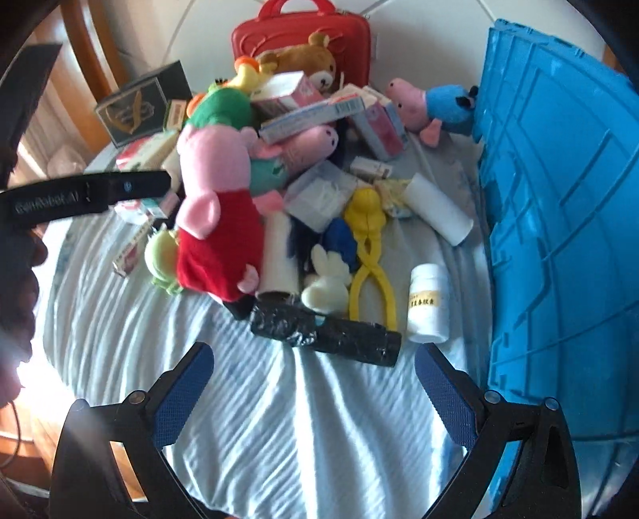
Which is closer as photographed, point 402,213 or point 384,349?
point 384,349

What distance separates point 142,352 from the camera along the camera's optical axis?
229 millimetres

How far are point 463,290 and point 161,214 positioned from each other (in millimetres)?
409

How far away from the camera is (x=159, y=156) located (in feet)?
0.976

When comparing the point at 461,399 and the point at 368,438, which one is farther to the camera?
the point at 368,438

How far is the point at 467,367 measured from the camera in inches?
8.58

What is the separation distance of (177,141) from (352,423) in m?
0.457

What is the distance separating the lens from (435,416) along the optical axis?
21.0cm

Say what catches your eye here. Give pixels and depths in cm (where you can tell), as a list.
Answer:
- blue crate (559,199)
- red dress (229,243): 21.9 cm
- black wrapped roll (328,329): 22.7 cm
- white pill bottle (427,303): 22.4 cm

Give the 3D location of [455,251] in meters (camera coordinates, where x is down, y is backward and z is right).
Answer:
(-0.029, -0.287, 0.180)

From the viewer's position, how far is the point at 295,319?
0.232 m

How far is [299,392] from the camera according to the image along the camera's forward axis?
0.730 feet

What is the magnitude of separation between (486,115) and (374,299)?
11.88 inches

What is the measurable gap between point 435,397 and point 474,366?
0.636 feet

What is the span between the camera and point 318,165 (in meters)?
0.280

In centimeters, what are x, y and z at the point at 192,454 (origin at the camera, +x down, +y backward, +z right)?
(19.6, -19.0, -13.4)

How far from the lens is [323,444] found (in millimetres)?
200

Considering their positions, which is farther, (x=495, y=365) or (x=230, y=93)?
(x=230, y=93)
